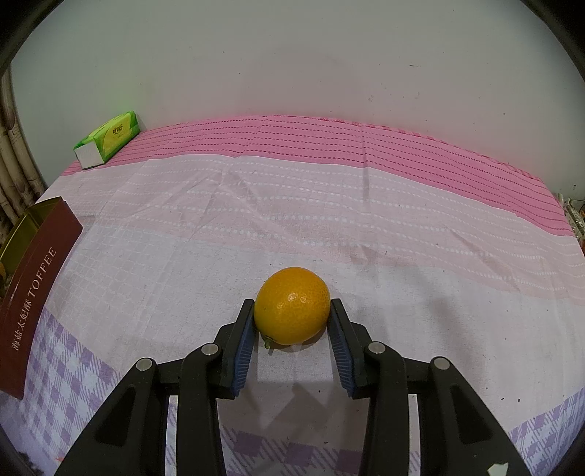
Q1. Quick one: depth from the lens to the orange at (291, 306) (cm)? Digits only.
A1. 9.7

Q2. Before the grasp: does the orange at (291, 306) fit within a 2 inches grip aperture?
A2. Yes

